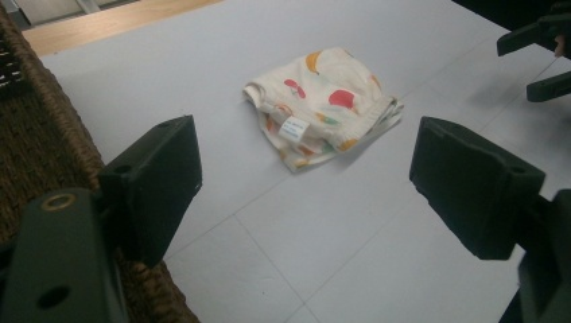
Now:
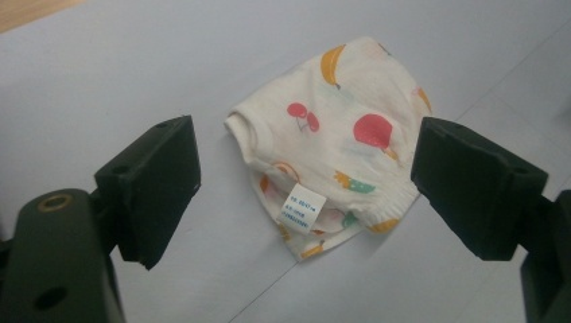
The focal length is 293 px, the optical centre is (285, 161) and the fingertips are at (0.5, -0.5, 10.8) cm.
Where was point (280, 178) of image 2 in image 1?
[280, 115]
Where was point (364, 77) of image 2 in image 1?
[335, 68]
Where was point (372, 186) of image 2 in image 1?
[339, 122]
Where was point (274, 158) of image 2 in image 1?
[276, 102]
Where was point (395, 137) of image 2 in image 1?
[356, 101]
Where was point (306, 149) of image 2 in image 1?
[297, 104]
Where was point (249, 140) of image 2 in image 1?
[260, 95]
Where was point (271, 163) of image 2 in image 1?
[274, 105]
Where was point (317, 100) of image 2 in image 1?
[303, 80]
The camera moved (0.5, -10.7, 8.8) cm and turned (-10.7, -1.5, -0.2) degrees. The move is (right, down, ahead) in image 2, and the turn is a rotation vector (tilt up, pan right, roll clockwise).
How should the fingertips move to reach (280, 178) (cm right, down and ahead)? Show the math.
Same point in image 1: (280, 115)
Lens distortion: small
Corrected for the turn = (280, 115) rotated by (10.7, 1.5, 0.2) degrees = (288, 57)
Parallax in y = 57 - 178 = -121 px
Pixels from centre = 57 - 161 = -104 px
Depth = (focal length · move down - pixels from centre · move ahead) / parallax = (293 · (-10.7) - (-104) · 8.8) / (-121) = (-3135.1 - (-915.2)) / (-121) = -2219.9 / (-121) = 18.3 cm
Right of the camera = (x - centre x) · depth / focal length = (280 - 285) · 18.3 / 293 = -0.3 cm
Down from the camera = (y - centre y) · depth / focal length = (178 - 161) · 18.3 / 293 = 1.1 cm
From the fingertips = (right, down, depth) - fingertips = (-0.3, 1.1, 18.3) - (0.5, -0.5, 10.8) = (-0.8, 1.6, 7.5) cm
Between the fingers? no
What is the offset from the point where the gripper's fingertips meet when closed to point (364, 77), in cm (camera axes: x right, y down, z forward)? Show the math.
Same point in image 1: (335, 68)
Lens distortion: small
Corrected for the turn = (335, 68) rotated by (10.7, 1.5, 0.2) degrees = (348, 3)
Parallax in y = 3 - 77 = -74 px
Pixels from centre = 3 - 161 = -158 px
Depth = (focal length · move down - pixels from centre · move ahead) / parallax = (293 · (-10.7) - (-158) · 8.8) / (-74) = (-3135.1 - (-1390.4)) / (-74) = -1744.7 / (-74) = 23.6 cm
Right of the camera = (x - centre x) · depth / focal length = (364 - 285) · 23.6 / 293 = 6.4 cm
Down from the camera = (y - centre y) · depth / focal length = (77 - 161) · 23.6 / 293 = -6.8 cm
From the fingertips = (right, down, depth) - fingertips = (6.4, -6.8, 23.6) - (0.5, -0.5, 10.8) = (5.9, -6.3, 12.8) cm
Between the fingers? no
